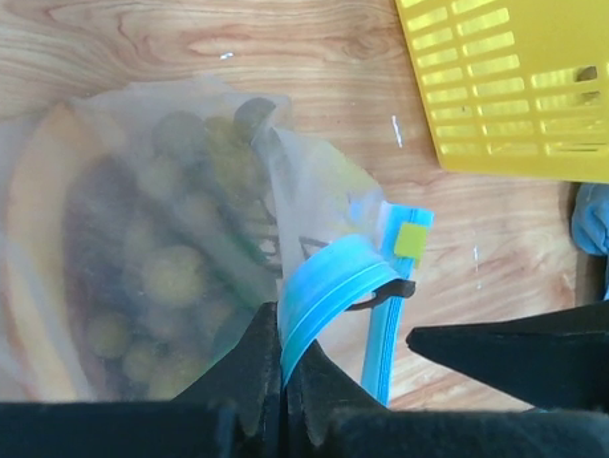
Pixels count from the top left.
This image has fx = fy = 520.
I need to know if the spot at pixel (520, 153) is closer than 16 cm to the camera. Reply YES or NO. NO
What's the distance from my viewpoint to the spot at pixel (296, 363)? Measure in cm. 10.1 cm
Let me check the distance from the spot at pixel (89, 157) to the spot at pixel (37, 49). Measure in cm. 6.6 cm
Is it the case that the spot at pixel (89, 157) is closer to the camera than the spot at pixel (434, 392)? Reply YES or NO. YES
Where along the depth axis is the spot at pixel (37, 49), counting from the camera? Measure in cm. 29.4 cm
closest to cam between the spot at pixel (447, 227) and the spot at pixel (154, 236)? The spot at pixel (154, 236)
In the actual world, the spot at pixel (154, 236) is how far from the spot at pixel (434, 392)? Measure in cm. 29.5 cm
